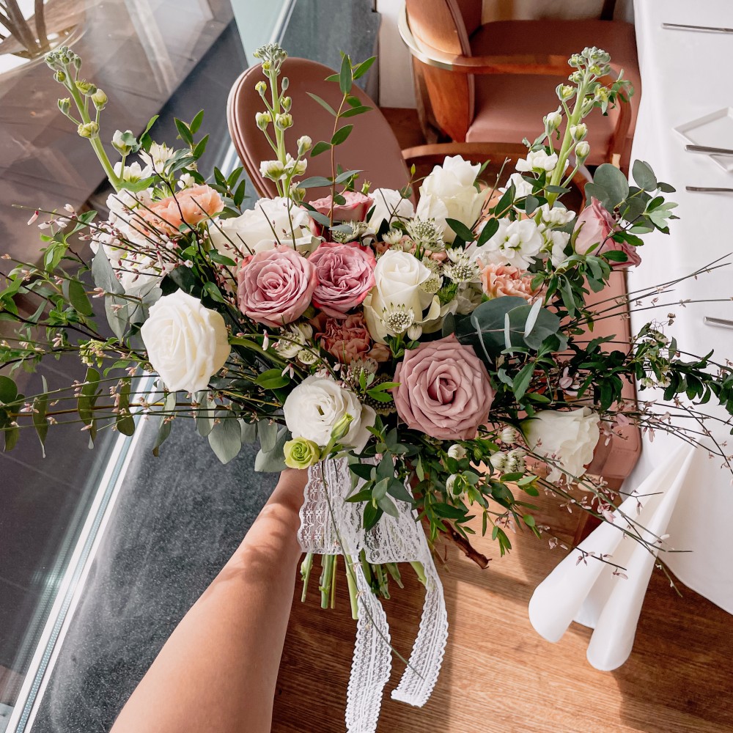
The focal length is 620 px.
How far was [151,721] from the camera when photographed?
62 cm

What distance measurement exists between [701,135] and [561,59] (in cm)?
58

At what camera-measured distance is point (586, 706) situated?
51.8 inches

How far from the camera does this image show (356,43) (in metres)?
2.58

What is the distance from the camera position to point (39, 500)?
111 cm

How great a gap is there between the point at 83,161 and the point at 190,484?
75cm

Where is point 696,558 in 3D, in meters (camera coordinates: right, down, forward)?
(0.54, 0.31, 1.02)

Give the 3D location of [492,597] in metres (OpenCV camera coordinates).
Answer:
(0.29, 0.54, 1.45)

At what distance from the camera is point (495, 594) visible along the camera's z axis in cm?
146

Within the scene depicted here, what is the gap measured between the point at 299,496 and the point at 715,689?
3.51 feet

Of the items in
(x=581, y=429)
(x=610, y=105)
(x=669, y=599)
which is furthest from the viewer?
(x=669, y=599)

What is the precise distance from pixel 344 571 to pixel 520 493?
1.72 feet

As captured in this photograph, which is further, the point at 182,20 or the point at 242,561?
the point at 182,20

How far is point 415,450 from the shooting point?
0.67 meters

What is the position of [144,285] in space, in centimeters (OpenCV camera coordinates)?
(-23, -8, 65)

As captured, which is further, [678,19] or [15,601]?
[678,19]

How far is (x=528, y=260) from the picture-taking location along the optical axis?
0.64 m

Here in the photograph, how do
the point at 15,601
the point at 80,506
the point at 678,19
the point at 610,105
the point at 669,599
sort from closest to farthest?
the point at 610,105
the point at 15,601
the point at 80,506
the point at 669,599
the point at 678,19

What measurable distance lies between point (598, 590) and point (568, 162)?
907 millimetres

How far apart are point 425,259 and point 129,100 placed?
1.32 metres

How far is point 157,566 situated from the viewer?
1.18m

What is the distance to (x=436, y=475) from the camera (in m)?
0.70

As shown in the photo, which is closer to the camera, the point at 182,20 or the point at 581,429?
the point at 581,429
